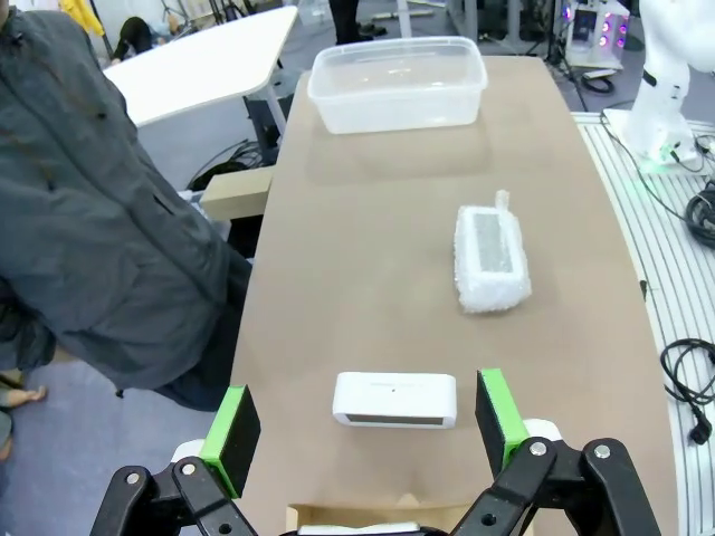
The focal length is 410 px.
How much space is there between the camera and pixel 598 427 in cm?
42.0

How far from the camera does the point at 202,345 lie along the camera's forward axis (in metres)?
0.710

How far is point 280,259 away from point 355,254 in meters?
0.120

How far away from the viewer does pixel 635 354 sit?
1.495ft

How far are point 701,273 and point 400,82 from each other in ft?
2.526

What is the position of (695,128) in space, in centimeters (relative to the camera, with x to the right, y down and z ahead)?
(96.7, -42.0, 82.7)

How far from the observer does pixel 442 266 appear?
57.7 centimetres

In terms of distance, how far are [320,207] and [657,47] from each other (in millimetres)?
799

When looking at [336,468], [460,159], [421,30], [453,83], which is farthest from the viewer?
[421,30]

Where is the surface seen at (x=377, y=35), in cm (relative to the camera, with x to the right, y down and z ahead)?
(12.1, -176.5, 264.1)

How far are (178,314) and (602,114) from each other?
109.8 centimetres

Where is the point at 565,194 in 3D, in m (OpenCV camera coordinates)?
(0.342, -0.133, 0.610)

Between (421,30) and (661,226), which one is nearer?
(661,226)

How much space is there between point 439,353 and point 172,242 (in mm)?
439

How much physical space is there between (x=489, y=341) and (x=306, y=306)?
26.0 centimetres

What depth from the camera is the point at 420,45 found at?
2.469 feet

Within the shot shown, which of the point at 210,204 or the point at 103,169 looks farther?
the point at 210,204

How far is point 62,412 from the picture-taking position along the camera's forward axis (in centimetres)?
157.2

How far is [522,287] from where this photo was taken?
47.5 cm

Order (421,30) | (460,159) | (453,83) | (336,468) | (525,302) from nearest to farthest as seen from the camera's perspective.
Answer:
(336,468) → (525,302) → (460,159) → (453,83) → (421,30)

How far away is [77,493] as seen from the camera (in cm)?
134.1

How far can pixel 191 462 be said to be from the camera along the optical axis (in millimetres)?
96

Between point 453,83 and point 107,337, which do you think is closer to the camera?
point 107,337
